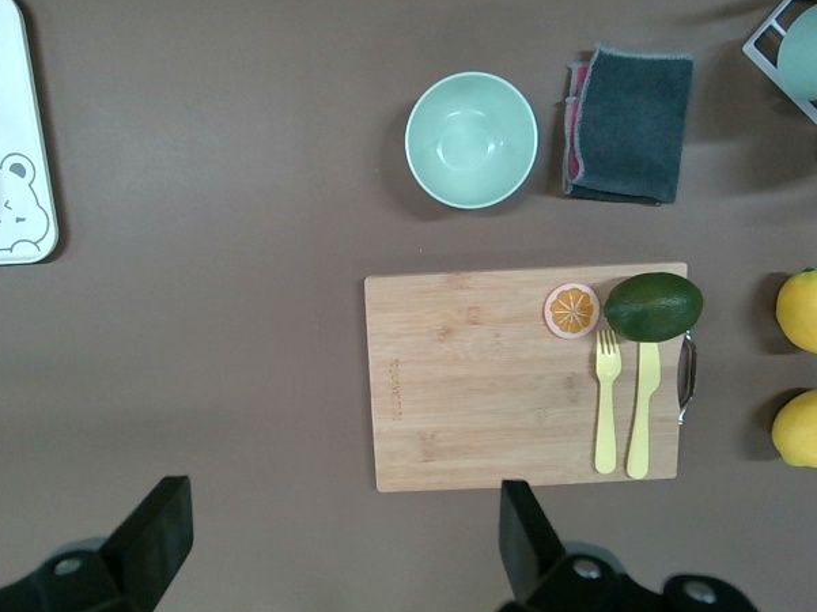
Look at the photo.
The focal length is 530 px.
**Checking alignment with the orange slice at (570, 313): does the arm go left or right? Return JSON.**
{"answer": "right"}

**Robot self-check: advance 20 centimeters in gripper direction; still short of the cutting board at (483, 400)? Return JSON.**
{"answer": true}

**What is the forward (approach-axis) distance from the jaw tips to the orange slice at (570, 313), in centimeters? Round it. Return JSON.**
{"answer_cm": 37}

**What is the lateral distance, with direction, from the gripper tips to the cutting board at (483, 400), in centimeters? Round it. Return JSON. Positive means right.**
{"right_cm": 12}

